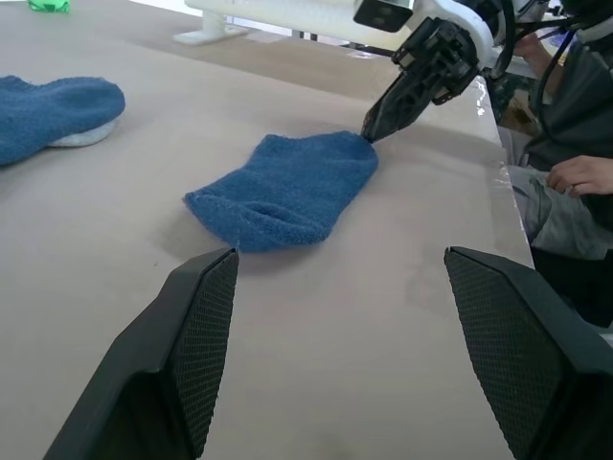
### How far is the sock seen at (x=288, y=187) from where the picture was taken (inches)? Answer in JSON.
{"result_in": 9.7}

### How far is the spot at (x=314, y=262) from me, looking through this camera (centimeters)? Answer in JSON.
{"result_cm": 19.9}

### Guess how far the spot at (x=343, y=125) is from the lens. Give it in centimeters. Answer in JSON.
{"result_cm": 36.5}

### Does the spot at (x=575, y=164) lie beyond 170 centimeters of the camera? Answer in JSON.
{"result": false}

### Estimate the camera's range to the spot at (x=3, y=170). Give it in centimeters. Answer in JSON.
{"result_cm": 23.6}

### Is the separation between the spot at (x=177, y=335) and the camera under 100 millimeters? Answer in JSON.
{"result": true}

